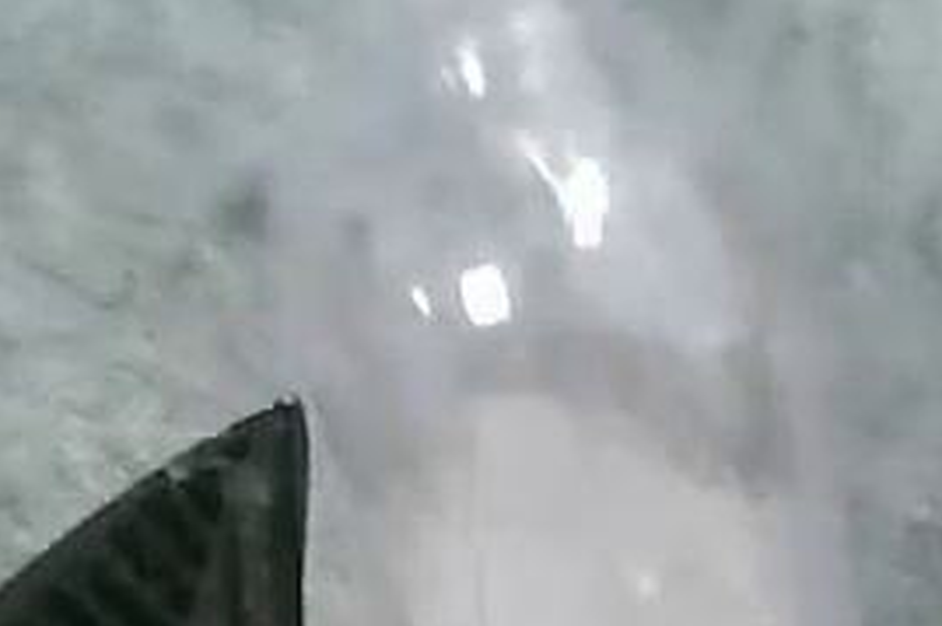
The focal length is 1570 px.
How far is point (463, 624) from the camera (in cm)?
16.9
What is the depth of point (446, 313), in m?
0.156
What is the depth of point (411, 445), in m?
0.161
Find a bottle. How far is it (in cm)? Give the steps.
Location: (562, 389)
Edges: (337, 510), (816, 405)
Apparent span = sqrt((816 - 337)**2 + (510 - 405)**2) = 490 px
Real span ~ 5.0 cm
Depth = focal length * real span / apparent span = 1570 * 5.0 / 490 = 16.0 cm
